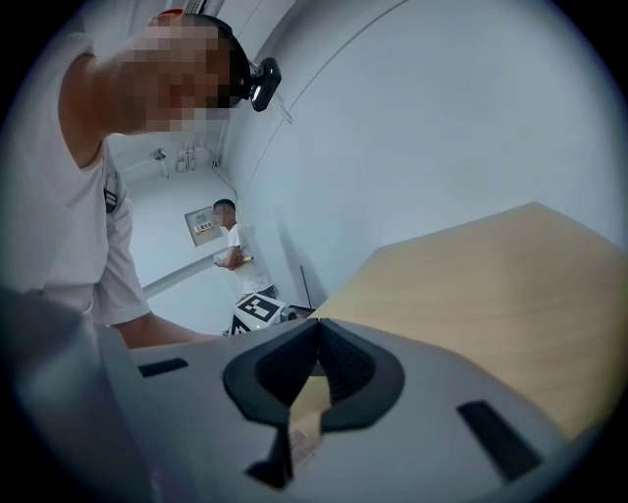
Please tell me the depth of pixel [302, 166] as seen from the camera.
Pixel [302, 166] sits about 1140 millimetres away.

how about pixel [285, 171], is it farther than 2800 millimetres from the camera
True or false?
False.

checking depth order, pixel [443, 273] or pixel [295, 285] nearer the camera?
Pixel [443, 273].

What's the z-distance of pixel [217, 332] from the camera?
The camera is 1876 millimetres from pixel [217, 332].

Am I right that pixel [218, 212] is closer to the camera than pixel [430, 329], or not? True or false?
False.

